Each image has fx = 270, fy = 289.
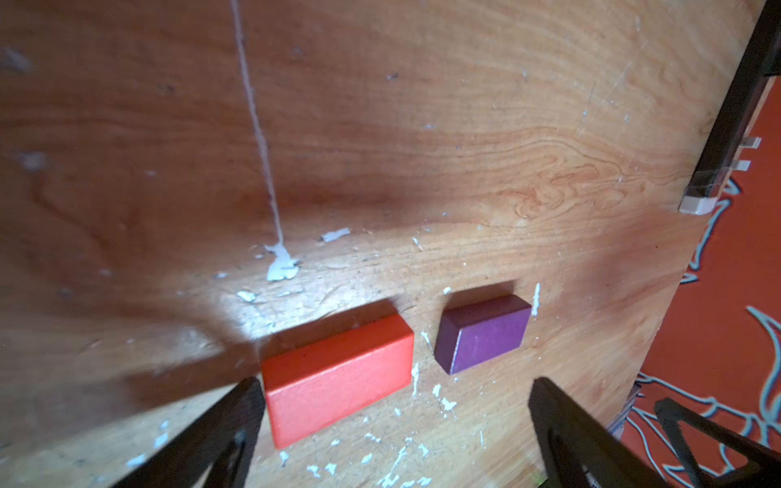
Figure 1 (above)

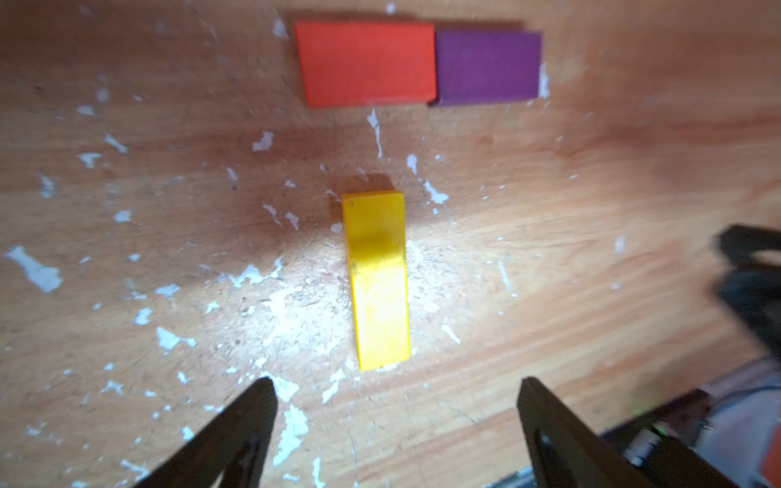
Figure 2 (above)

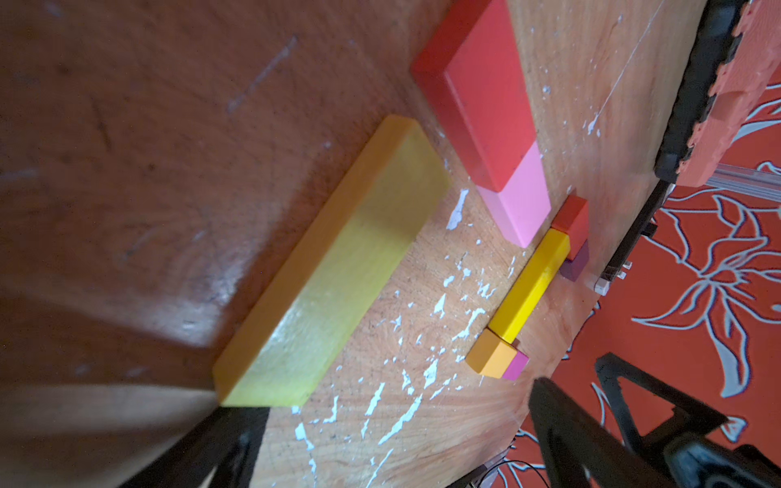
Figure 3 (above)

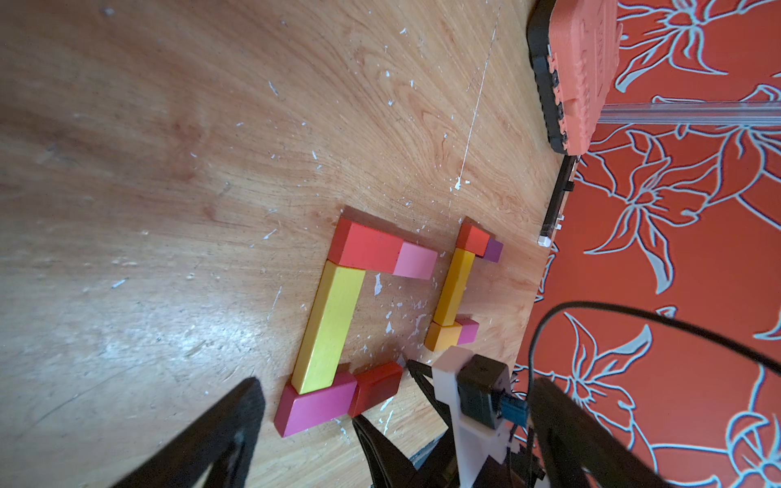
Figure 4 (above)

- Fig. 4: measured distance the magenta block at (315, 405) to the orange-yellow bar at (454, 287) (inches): 7.5
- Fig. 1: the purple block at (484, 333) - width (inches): 1.3
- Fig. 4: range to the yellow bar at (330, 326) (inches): 7.8
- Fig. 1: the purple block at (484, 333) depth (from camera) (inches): 5.7
